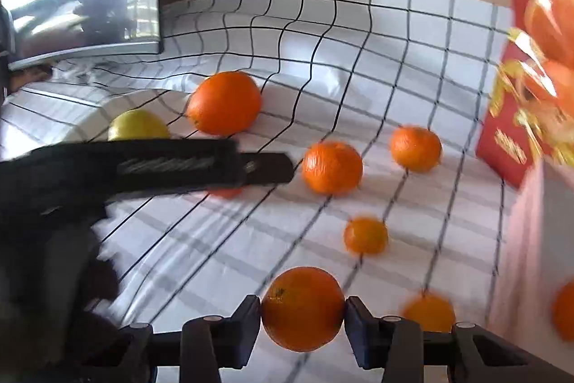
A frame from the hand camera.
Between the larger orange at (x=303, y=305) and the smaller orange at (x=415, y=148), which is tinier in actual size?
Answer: the larger orange
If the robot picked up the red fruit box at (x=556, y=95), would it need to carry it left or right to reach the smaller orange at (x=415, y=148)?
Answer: left
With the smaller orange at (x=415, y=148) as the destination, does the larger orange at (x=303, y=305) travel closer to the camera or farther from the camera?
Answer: farther
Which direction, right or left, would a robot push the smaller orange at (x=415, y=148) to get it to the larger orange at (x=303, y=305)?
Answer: left
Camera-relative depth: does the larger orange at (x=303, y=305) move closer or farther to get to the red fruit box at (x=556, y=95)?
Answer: farther
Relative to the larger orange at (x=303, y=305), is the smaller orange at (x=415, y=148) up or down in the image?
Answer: up
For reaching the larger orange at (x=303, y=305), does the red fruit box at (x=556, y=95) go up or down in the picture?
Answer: down
